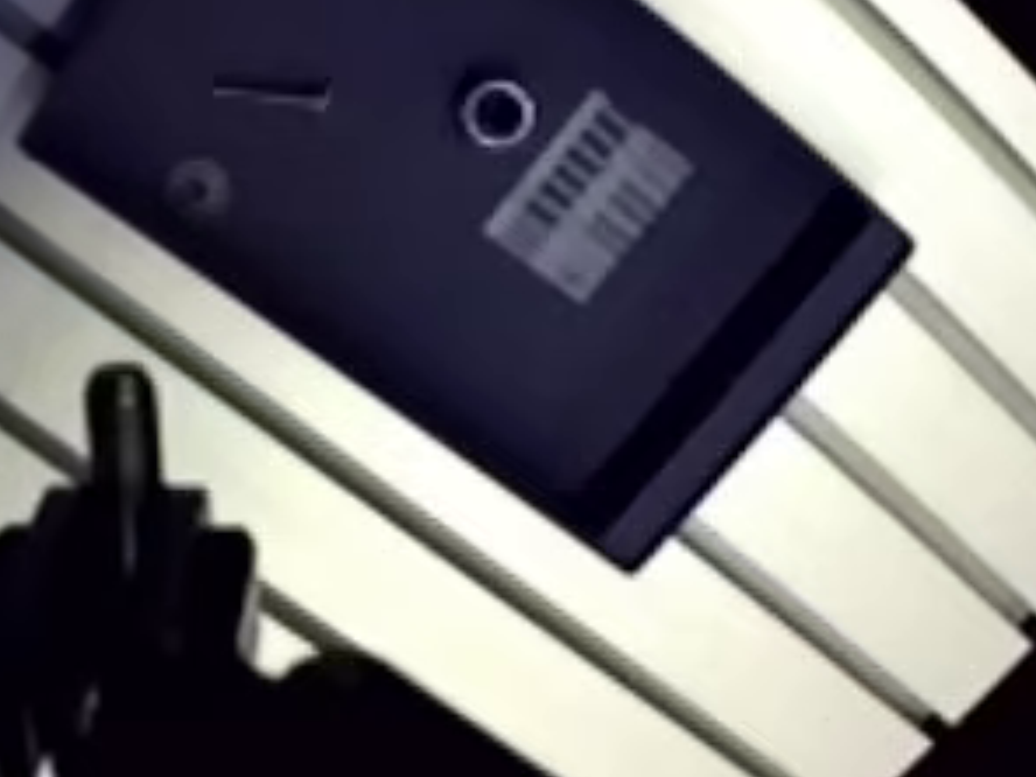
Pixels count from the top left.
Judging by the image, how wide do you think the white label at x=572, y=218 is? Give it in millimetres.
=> 49mm
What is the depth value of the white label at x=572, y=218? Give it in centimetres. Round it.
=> 37cm
